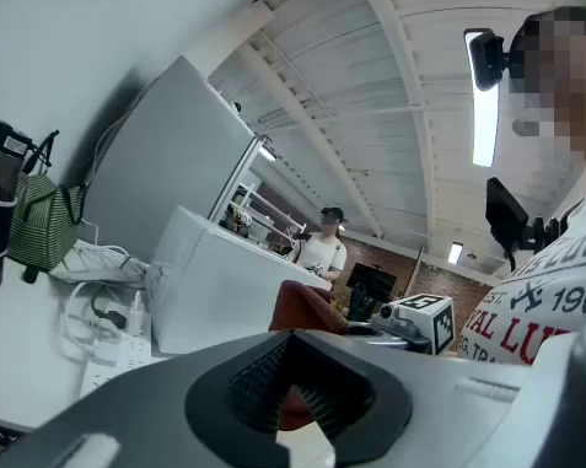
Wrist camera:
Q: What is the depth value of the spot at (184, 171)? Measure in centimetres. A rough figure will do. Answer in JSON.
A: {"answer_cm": 67}
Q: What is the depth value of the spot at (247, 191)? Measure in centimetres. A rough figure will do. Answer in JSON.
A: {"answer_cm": 378}
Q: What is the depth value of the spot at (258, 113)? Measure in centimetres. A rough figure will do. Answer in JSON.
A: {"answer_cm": 290}
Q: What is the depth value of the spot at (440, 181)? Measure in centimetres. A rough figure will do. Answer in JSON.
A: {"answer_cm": 227}
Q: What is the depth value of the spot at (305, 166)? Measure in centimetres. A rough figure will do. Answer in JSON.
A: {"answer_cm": 390}
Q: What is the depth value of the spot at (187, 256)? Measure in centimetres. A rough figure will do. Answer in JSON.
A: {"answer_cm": 29}
